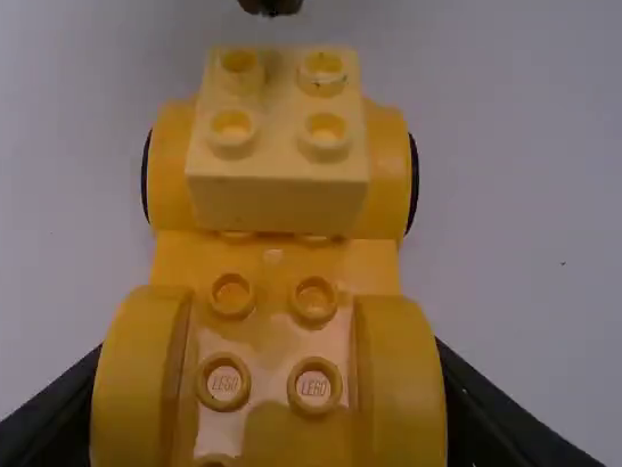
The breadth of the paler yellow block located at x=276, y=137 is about 0.034 m.
